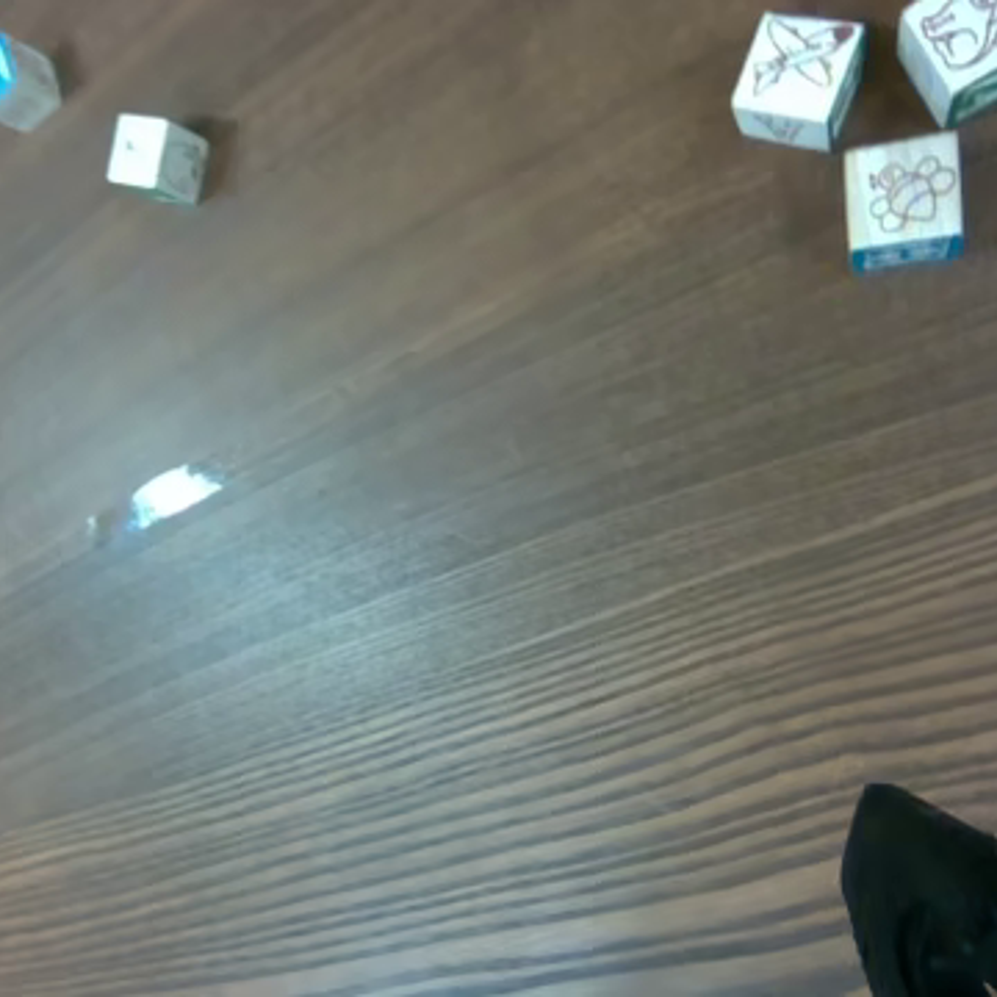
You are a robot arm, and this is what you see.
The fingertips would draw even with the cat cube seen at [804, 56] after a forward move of 23.5cm.
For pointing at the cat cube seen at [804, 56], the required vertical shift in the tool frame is up.
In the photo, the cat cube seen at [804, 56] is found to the right of the gripper.
